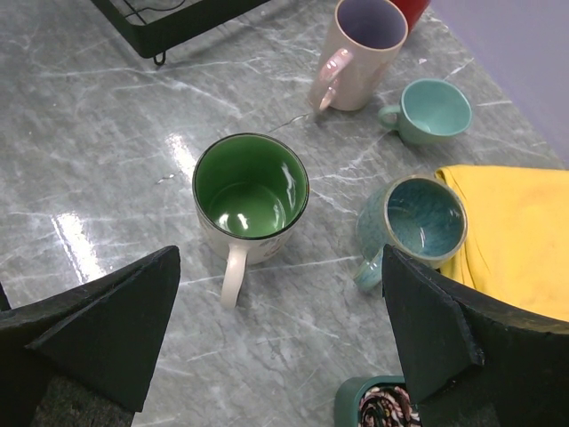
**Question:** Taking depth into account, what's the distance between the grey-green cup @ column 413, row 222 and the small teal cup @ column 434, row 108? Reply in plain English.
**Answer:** That's roughly 0.165 meters.

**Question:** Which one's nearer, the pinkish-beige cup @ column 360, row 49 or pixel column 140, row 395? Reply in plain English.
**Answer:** Pixel column 140, row 395, I think.

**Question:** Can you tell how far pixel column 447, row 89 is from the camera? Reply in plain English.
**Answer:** The depth is 0.452 meters.

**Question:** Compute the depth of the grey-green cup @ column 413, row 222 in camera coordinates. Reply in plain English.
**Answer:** 0.426 meters or so.

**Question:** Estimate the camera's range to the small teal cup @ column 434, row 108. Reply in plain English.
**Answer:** Roughly 0.469 meters.

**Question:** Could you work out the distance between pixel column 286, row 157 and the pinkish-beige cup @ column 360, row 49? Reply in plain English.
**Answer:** Straight line: 0.155 meters.

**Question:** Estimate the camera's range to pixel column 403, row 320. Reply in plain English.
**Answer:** Pixel column 403, row 320 sits about 0.119 meters away.

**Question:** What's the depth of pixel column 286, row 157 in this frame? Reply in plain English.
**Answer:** That's 0.327 meters.

